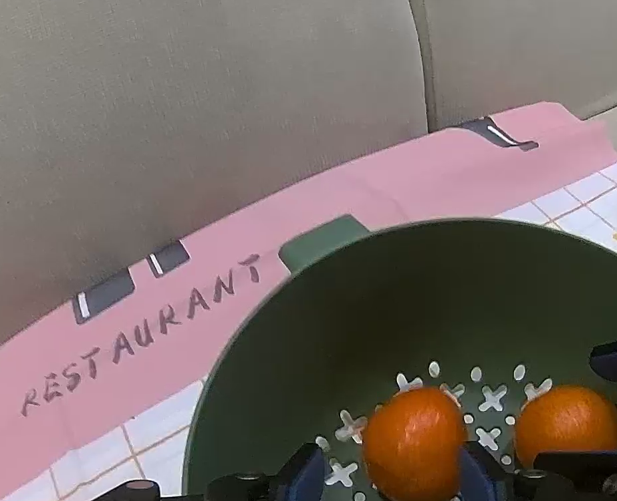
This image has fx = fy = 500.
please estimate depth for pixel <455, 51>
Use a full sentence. The distance from the camera to pixel <455, 51> is 385 millimetres.
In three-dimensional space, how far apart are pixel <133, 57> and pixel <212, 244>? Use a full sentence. The estimated distance from pixel <212, 244> to pixel <133, 57> is 135 millimetres.
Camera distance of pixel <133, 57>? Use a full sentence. The picture puts pixel <133, 57> at a depth of 291 millimetres.
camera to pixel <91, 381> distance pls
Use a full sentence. The depth of pixel <91, 381> is 253 millimetres.
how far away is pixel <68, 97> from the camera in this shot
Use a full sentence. From the lens, pixel <68, 97> is about 280 millimetres away.
